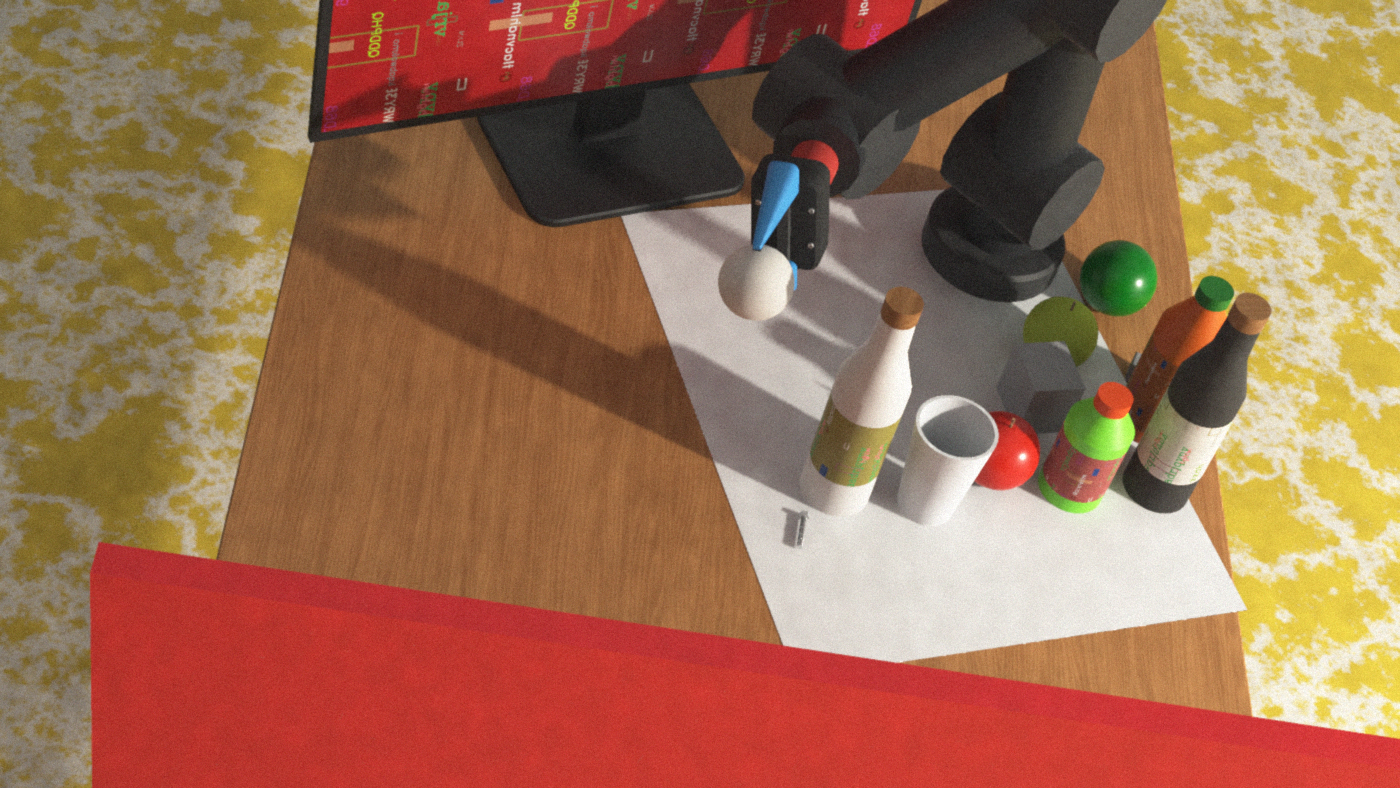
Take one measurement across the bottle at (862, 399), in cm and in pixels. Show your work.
Actual size ≈ 5.8 cm
Edge pixels: (832, 388), (902, 413)
Size in pixels = √((902 - 832)² + (413 - 388)²) = 74 px
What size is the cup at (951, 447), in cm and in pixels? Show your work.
Actual size ≈ 11.0 cm
Edge pixels: (933, 525), (964, 398)
Size in pixels = √((964 - 933)² + (525 - 398)²) = 131 px
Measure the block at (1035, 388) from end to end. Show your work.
Actual size ≈ 7.6 cm
Edge pixels: (1018, 415), (1065, 345)
Size in pixels = √((1065 - 1018)² + (415 - 345)²) = 84 px
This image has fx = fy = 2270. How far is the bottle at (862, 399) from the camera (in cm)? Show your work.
Depth = focal length × actual size / size in pixels = 2270 × 5.8 / 74 = 177.9 cm
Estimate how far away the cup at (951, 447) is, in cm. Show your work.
Depth = focal length × actual size / size in pixels = 2270 × 11.0 / 131 = 190.6 cm
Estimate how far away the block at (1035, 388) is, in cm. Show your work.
Depth = focal length × actual size / size in pixels = 2270 × 7.6 / 84 = 205.4 cm
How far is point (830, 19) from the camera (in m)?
2.12
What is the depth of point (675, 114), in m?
2.17
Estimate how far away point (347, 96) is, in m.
1.93
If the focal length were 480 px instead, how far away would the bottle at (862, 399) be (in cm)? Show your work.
Depth = focal length × actual size / size in pixels = 480 × 5.8 / 74 = 37.6 cm
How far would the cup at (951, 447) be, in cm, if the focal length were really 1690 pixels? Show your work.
Depth = focal length × actual size / size in pixels = 1690 × 11.0 / 131 = 141.9 cm
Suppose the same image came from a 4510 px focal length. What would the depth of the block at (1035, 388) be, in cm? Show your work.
Depth = focal length × actual size / size in pixels = 4510 × 7.6 / 84 = 408.0 cm
